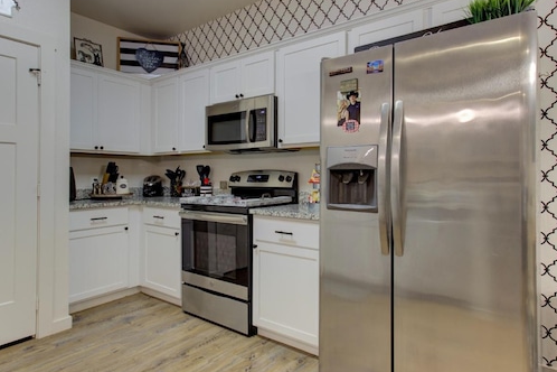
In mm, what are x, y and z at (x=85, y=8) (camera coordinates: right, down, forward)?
(-1871, -1720, 3312)

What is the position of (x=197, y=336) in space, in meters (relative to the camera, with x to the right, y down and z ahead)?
(-0.57, 1.06, 2.49)

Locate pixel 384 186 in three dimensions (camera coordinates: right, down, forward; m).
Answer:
(0.47, 0.00, 1.56)

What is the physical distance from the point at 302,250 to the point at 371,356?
72 centimetres

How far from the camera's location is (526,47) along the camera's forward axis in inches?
50.0

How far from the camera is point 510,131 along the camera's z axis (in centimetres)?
131

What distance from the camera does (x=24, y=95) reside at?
7.69 feet

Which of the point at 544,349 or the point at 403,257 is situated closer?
the point at 403,257

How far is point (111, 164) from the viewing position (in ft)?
11.6

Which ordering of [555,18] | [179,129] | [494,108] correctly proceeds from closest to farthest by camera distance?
1. [494,108]
2. [555,18]
3. [179,129]

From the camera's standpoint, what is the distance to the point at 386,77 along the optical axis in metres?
1.60

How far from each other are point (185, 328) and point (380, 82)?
7.12ft

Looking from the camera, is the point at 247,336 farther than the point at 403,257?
Yes

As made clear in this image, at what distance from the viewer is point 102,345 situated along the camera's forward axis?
7.73ft

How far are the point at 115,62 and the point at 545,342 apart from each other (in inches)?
169

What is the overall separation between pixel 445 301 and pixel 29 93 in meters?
2.80

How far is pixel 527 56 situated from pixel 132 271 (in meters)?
3.23

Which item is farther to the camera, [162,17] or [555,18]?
[162,17]

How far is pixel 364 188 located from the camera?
5.62 feet

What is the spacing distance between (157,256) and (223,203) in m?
0.99

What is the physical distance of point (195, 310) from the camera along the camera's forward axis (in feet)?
9.18

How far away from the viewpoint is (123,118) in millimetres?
3466

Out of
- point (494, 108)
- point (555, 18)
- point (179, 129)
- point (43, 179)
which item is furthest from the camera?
point (179, 129)
